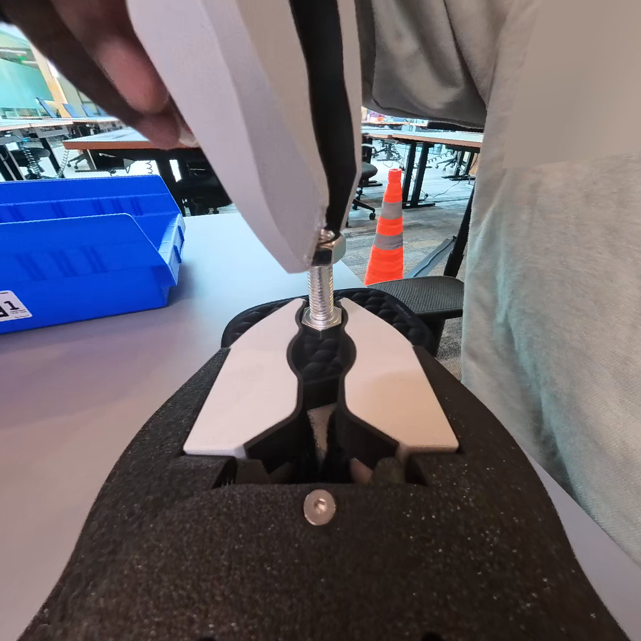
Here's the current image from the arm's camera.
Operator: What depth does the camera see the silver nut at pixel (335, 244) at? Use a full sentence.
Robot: The distance between the lens and the silver nut at pixel (335, 244) is 3.4 inches.
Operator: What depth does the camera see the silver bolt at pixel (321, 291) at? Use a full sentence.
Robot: The distance between the lens and the silver bolt at pixel (321, 291) is 3.9 inches.
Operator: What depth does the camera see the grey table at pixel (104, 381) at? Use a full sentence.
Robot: The distance between the lens and the grey table at pixel (104, 381) is 8.5 inches.
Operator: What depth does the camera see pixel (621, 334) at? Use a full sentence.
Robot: The distance between the lens and pixel (621, 334) is 5.1 inches.
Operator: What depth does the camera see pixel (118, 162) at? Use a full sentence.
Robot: The distance between the lens and pixel (118, 162) is 56.5 inches.
